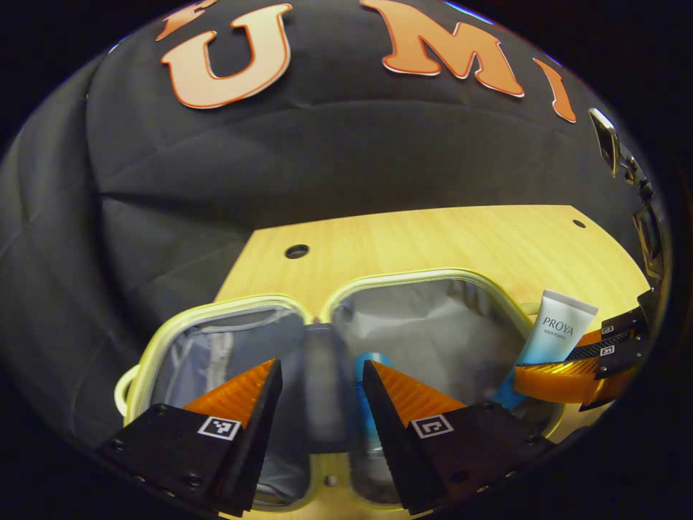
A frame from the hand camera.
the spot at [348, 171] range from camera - 49.0 cm.
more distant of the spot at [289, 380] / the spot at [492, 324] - The spot at [492, 324].
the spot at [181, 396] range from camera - 18.0 cm.
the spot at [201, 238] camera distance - 56.8 cm.
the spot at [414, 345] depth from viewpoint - 27.4 cm.
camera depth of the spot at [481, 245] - 45.2 cm.
